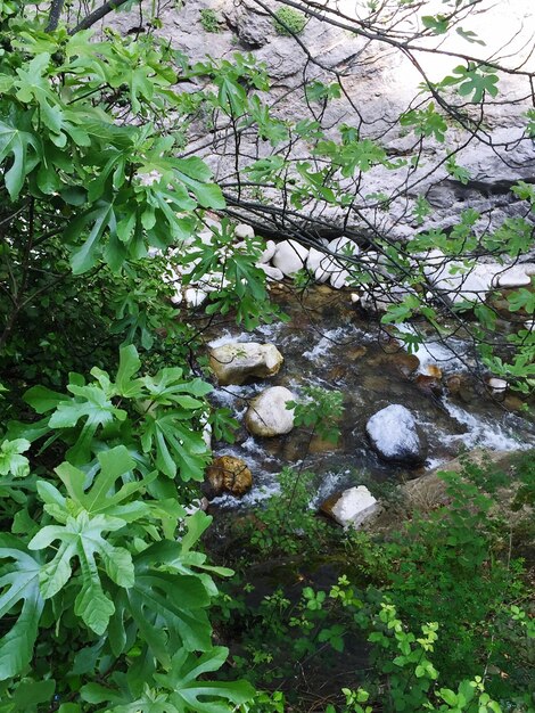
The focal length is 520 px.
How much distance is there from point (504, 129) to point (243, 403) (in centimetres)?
823

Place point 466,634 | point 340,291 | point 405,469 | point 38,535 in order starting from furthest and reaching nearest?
point 340,291
point 405,469
point 466,634
point 38,535

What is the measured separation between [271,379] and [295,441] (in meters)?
0.99

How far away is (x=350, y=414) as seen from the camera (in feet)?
20.2

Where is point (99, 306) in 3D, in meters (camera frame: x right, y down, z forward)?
(-0.94, -0.28, 2.91)

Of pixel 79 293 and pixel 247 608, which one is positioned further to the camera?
pixel 247 608

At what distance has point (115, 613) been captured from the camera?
3.26 ft

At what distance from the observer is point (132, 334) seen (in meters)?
2.44

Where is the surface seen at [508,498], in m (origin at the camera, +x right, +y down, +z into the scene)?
(1.98, 1.16, 4.27)

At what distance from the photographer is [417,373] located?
6891mm

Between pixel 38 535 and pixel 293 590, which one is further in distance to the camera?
pixel 293 590

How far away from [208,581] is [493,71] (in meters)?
2.01

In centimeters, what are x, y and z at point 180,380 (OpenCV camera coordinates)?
(-27, 8, 162)

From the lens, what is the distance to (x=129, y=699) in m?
1.09

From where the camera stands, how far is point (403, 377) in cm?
685

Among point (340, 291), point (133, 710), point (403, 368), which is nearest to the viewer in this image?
point (133, 710)

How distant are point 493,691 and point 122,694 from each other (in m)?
1.78

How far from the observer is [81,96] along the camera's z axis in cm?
135

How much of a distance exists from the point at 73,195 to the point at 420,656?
1.94 metres

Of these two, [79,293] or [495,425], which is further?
[495,425]

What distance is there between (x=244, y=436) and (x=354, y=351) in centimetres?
232

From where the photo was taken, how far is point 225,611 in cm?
281

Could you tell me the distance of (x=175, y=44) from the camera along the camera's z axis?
10523mm
